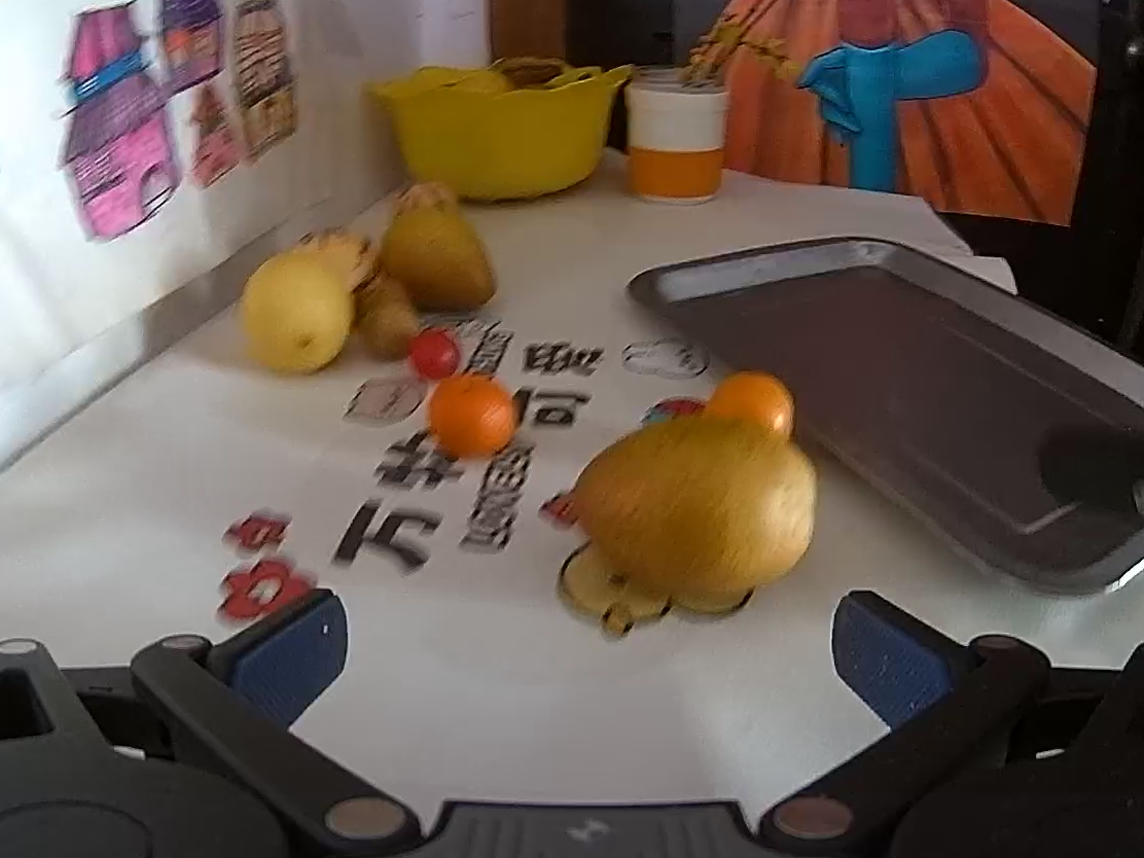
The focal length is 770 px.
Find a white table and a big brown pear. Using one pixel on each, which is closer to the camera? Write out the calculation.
White table: at (100, 480), depth ≈ 24.7 cm
Big brown pear: at (703, 517), depth ≈ 19.5 cm
Comparison: 19.5 < 24.7
Answer: big brown pear
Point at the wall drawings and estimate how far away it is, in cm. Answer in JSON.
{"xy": [100, 8], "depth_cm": 25.9}
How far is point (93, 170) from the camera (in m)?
0.281
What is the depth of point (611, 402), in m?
0.324
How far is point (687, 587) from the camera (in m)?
0.205
